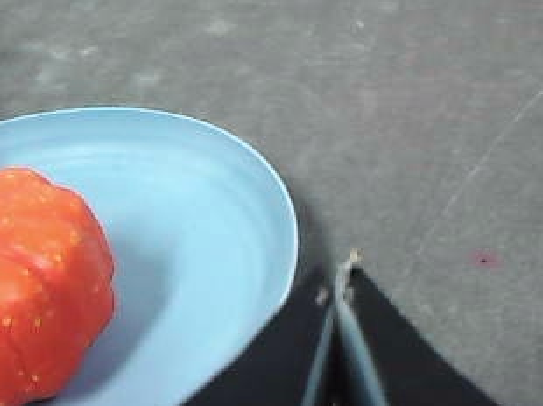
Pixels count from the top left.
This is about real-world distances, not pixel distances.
Let me check the distance from the point at (473, 252) to the point at (496, 133). -> I get 7.9 cm.
What's the camera's distance to the point at (286, 389)? -> I'd say 9.0 cm.
The point at (391, 258) and the point at (507, 69): which one is nearer to the camera? -> Looks like the point at (391, 258).
Give the depth of the point at (496, 133) relative to the camera. -> It's 35.0 cm away.
How far away from the viewer does the point at (461, 268) sit? -> I'd estimate 29.0 cm.
What depth would a depth sensor at the camera report for the point at (473, 252)? -> 29.5 cm.
Depth of the point at (97, 385) from the viewer? -> Roughly 27.1 cm from the viewpoint.
